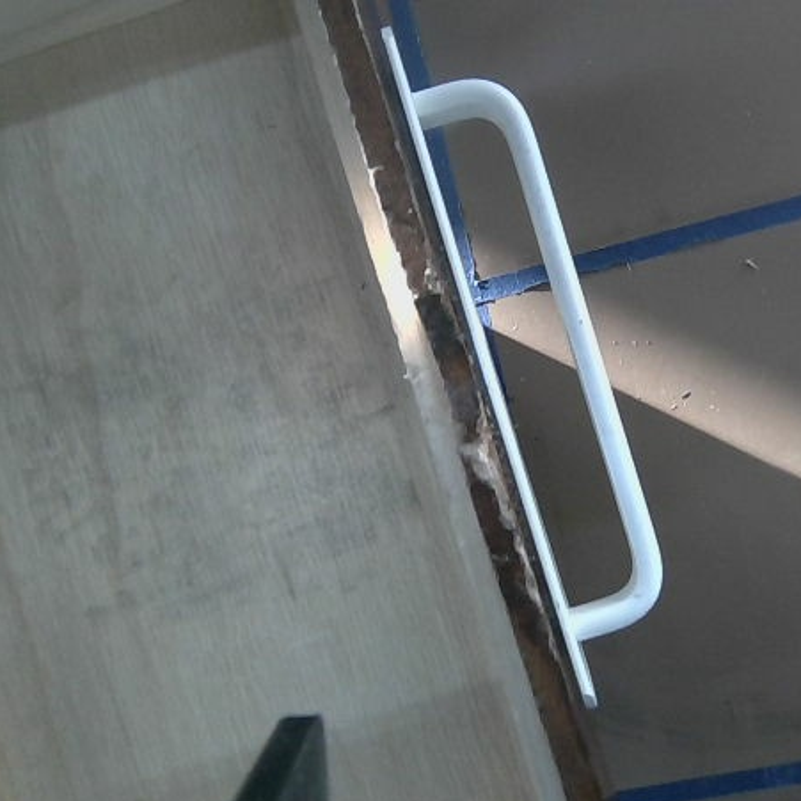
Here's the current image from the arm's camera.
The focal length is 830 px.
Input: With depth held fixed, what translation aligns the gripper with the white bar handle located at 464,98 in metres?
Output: Move the gripper 0.026 m to the left and 0.142 m up.
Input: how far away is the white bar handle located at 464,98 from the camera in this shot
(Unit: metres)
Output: 0.231 m from the camera.
